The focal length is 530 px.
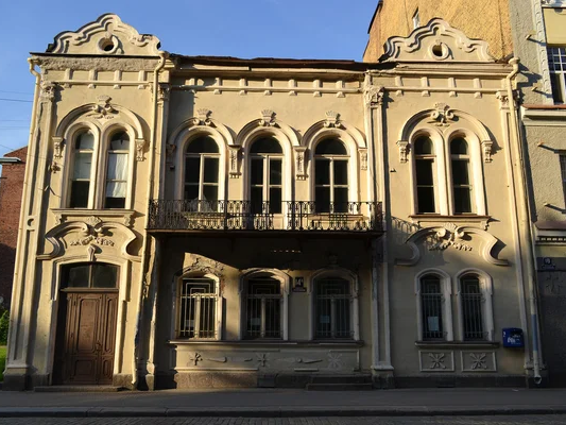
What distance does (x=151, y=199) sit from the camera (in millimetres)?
13688

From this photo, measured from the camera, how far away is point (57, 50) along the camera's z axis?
1483cm

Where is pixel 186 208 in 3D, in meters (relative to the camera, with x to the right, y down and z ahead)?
(-2.60, -0.10, 14.12)

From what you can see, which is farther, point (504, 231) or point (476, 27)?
point (476, 27)

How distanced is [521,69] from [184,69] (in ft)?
31.9

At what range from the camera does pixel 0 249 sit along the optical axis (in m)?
28.4

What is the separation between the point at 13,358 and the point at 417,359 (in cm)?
1017

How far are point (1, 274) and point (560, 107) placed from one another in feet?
89.0

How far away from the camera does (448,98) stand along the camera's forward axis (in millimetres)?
15130

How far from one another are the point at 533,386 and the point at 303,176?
7931 mm

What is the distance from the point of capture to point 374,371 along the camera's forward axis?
1326 centimetres

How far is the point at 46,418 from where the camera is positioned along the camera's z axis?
9982 millimetres

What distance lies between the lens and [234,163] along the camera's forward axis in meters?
14.4

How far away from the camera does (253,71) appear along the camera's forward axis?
588 inches

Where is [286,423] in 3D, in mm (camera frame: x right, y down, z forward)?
(56, 3759, 9376)

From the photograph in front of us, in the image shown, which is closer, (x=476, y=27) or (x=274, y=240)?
(x=274, y=240)

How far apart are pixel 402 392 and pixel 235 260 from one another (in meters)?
5.24

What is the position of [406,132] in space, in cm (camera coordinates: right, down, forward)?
(345, -225, 1478)

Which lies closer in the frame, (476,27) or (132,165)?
(132,165)

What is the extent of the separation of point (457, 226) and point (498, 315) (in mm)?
2521

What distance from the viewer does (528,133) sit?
49.0 ft
